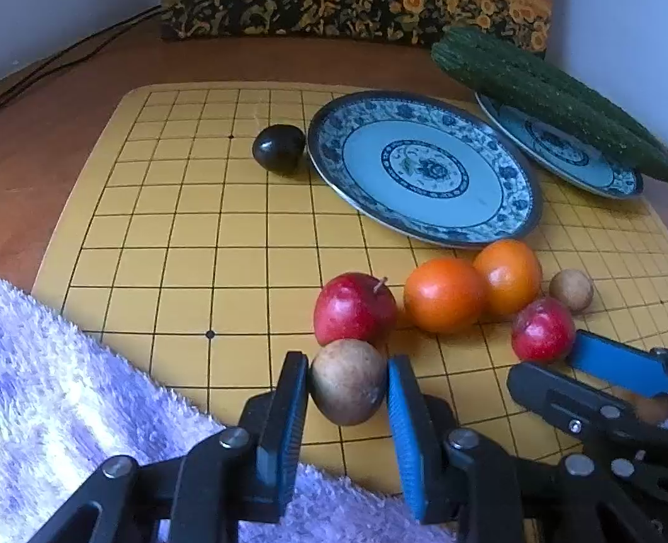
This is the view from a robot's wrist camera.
How far does the yellow grid board near x=183, y=238 lie from the point of view of this shot? Answer: roughly 17.2 cm
Give me the depth of the spot at pixel x=89, y=25. Answer: roughly 30.9 cm
depth from camera for the small round brown fruit near x=348, y=380 Answer: roughly 10.8 cm
What's the distance to the empty blue-patterned plate near x=425, y=166 from the camera position? Answer: roughly 22.6 cm
Tell me the distance from the viewpoint to the red apple near x=353, y=308. Answer: roughly 13.1 cm
Can you tell me which is farther away, the spot at pixel x=38, y=292 or the spot at pixel x=626, y=225? Answer: the spot at pixel x=626, y=225
